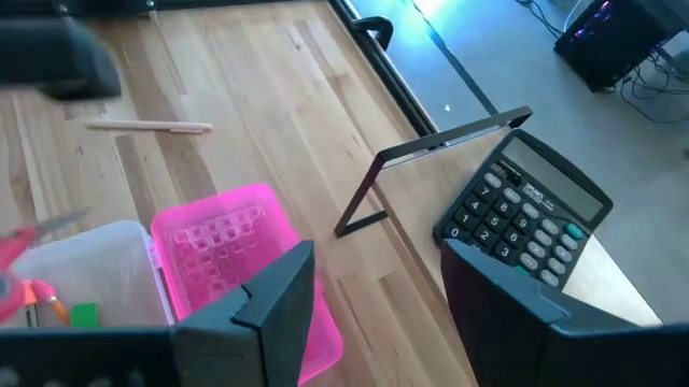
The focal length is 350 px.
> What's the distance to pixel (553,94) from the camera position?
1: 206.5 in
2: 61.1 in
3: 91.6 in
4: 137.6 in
3
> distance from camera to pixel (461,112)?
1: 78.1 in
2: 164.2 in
1
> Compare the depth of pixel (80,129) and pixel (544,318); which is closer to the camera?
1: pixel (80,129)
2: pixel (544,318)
2
